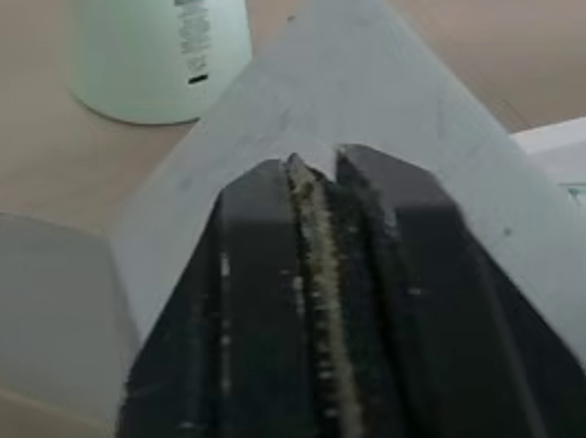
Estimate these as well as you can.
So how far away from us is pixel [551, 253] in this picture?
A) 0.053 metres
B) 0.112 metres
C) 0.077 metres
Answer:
B
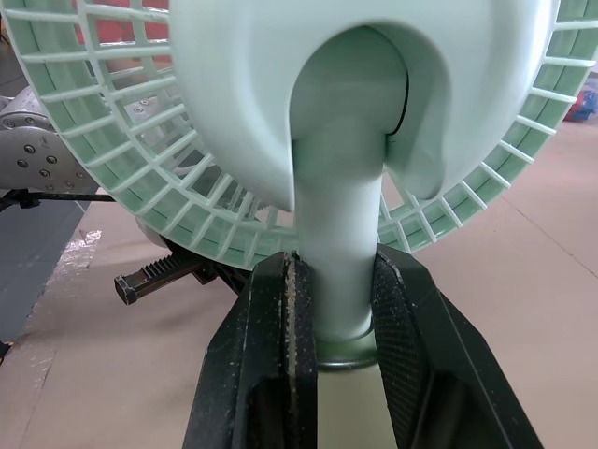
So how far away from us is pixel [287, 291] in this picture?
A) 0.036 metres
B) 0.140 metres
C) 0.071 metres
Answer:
C
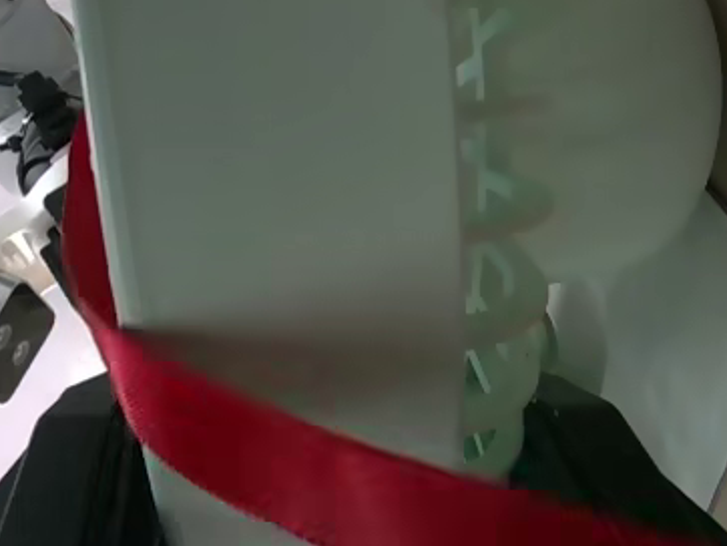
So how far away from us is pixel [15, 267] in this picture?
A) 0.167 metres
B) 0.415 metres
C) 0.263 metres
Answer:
C
